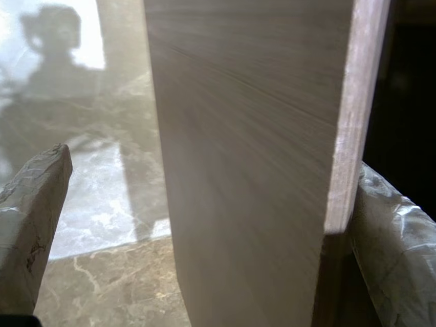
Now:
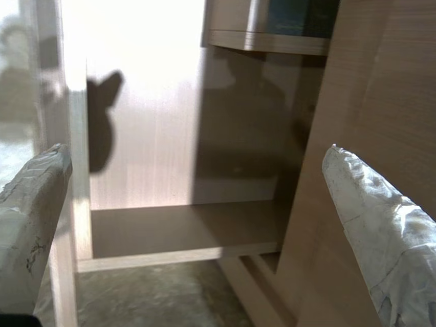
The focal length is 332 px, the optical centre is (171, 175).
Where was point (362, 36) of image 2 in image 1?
out of view
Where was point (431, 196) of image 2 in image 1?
out of view
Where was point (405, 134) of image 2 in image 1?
out of view
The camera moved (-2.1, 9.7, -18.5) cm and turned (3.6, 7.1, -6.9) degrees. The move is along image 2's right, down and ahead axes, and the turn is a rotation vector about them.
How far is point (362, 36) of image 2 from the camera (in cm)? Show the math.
Same point in image 1: out of view, so can't triangulate
Depth by eye ≈ 25.8 cm
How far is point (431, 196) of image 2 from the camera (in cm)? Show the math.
Same point in image 1: out of view, so can't triangulate
Depth by eye ≈ 20.3 cm
